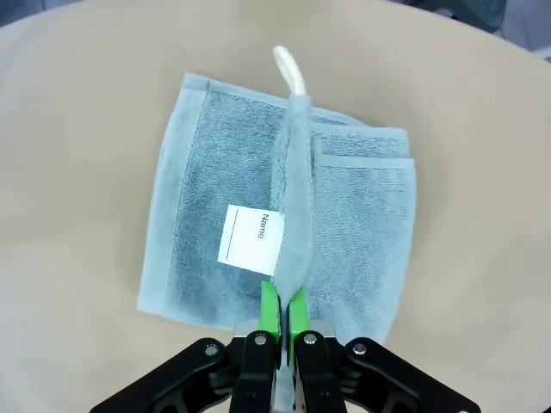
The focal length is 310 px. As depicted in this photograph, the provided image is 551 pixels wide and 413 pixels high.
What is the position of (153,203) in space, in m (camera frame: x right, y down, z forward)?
(-0.087, -0.006, 0.209)

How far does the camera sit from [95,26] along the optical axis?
0.628ft

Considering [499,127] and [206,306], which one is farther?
[499,127]

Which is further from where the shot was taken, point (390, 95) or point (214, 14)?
point (390, 95)

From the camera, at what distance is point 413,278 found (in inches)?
9.83

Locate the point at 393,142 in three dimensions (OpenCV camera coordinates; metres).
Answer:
(0.084, -0.050, 0.210)

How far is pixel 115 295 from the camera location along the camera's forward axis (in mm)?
221

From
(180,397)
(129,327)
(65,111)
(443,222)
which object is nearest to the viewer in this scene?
(180,397)

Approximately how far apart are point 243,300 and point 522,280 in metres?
0.310

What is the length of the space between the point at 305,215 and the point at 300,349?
0.056 metres

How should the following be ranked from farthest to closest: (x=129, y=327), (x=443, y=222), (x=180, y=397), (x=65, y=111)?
(x=443, y=222), (x=129, y=327), (x=65, y=111), (x=180, y=397)

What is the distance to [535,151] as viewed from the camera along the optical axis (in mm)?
254

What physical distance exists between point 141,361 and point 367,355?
0.219 m

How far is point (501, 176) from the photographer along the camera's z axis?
25.0cm

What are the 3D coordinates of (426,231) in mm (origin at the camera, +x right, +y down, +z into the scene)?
(128, 16, 246)

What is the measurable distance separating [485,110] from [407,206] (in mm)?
141

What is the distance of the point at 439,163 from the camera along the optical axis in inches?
9.43

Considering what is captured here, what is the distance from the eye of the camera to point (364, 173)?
20.7 cm

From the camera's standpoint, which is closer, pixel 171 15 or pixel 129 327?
pixel 171 15

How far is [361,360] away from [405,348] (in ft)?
0.695

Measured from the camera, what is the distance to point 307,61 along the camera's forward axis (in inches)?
8.55

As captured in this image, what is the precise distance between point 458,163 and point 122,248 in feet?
0.946

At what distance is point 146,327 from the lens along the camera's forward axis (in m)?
0.227
